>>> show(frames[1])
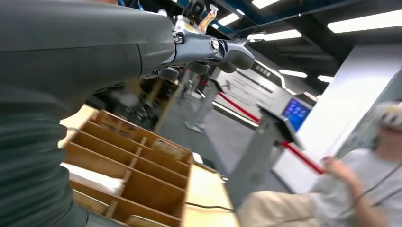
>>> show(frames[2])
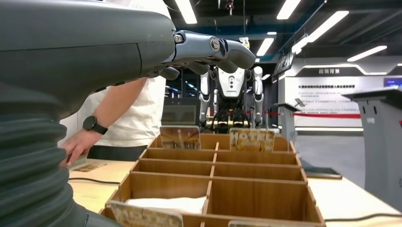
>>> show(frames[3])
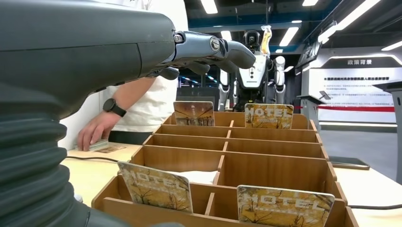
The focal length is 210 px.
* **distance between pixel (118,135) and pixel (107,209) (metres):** 0.57
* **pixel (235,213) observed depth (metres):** 0.16
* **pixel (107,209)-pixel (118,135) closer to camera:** pixel (107,209)
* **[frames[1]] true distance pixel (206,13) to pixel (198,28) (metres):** 0.15
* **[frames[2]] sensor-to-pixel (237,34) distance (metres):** 2.72
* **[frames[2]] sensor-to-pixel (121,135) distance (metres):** 0.67
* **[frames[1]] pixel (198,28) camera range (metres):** 1.67
